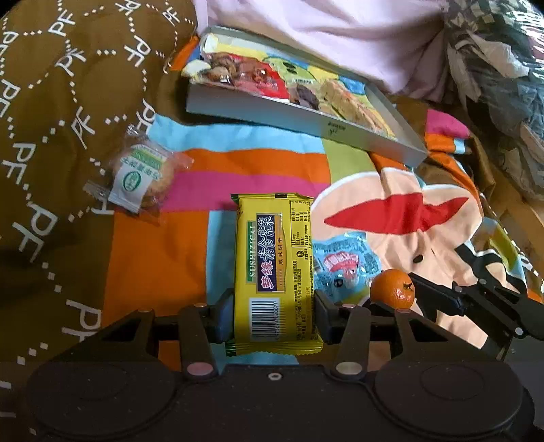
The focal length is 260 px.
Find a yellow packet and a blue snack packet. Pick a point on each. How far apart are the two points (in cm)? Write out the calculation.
Yellow packet: pixel (274, 258), depth ~ 14.7 cm
Blue snack packet: pixel (344, 261), depth ~ 23.4 cm
Offset across the image ~ 6.7 cm
Depth offset = 23.4 - 14.7 = 8.7 cm
Straight-line distance = sqrt(offset across the image**2 + depth offset**2) = sqrt(6.7**2 + 8.7**2) = 11.0 cm
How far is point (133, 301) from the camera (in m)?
0.141
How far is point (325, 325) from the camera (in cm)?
10.9
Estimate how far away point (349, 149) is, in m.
0.294
